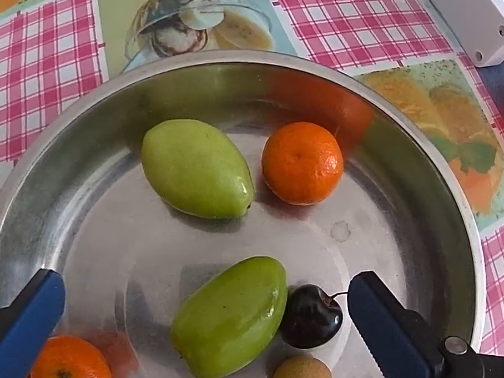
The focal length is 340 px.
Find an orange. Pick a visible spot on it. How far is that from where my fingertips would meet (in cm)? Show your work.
Where the fingertips would meet: pixel (206, 265), depth ~ 12.9 cm
Orange: pixel (303, 162), depth ~ 13.8 cm
Forward = object depth - fingertip depth = 13.8 - 12.9 = 0.9 cm
Right of the fingertips ~ 4.1 cm
Down from the fingertips ~ -4.0 cm
Distance = sqrt(forward**2 + right**2 + down**2) = sqrt(0.9**2 + 4.1**2 + (-4.0)**2) = 5.8 cm
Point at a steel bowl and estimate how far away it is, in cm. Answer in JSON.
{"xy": [78, 210], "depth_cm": 16.4}
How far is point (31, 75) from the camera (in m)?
0.199
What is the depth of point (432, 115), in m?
0.176
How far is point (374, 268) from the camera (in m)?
0.149
